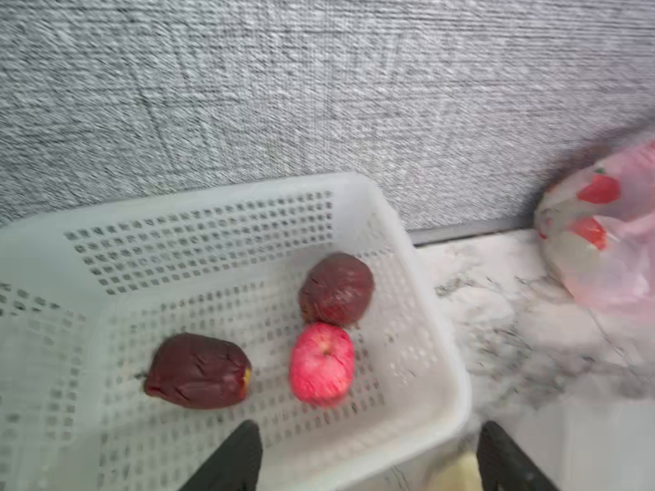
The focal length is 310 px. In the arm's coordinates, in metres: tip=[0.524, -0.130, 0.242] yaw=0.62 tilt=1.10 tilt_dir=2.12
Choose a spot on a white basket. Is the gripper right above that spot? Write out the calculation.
White basket: pixel (439, 341)
Going straight down, the gripper lands at: (336, 470)
Gap right in the image ≈ 0.080 m
Gap up in the image ≈ 0.084 m
Image right, in the arm's axes = (cos(yaw), sin(yaw)) = (cos(0.62), sin(0.62)) = (0.814, 0.581)
Image up, in the arm's axes = (-sin(yaw), cos(yaw)) = (-0.581, 0.814)
Move = gap right × image right + gap up × image up = 0.080 × (0.814, 0.581) + 0.084 × (-0.581, 0.814) = (0.016, 0.115) m
New position = tip + move = (0.524, -0.130) + (0.016, 0.115) = (0.540, -0.015) m
Distance to move = √(0.016² + 0.115²) = 0.116 m
Lined up (within 0.02 m)? 0.116 ≥ 0.02, so no
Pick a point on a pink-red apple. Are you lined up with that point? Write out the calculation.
Pink-red apple: pixel (322, 364)
Going straight down, the gripper lands at: (336, 470)
Gap right in the image ≈ -0.014 m
Gap up in the image ≈ 0.073 m
Image right, in the arm's axes = (cos(yaw), sin(yaw)) = (cos(0.62), sin(0.62)) = (0.814, 0.581)
Image up, in the arm's axes = (-sin(yaw), cos(yaw)) = (-0.581, 0.814)
Move = gap right × image right + gap up × image up = -0.014 × (0.814, 0.581) + 0.073 × (-0.581, 0.814) = (-0.054, 0.051) m
New position = tip + move = (0.524, -0.130) + (-0.054, 0.051) = (0.470, -0.079) m
Distance to move = √((-0.054)² + 0.051²) = 0.074 m
Lined up (within 0.02 m)? 0.074 ≥ 0.02, so no
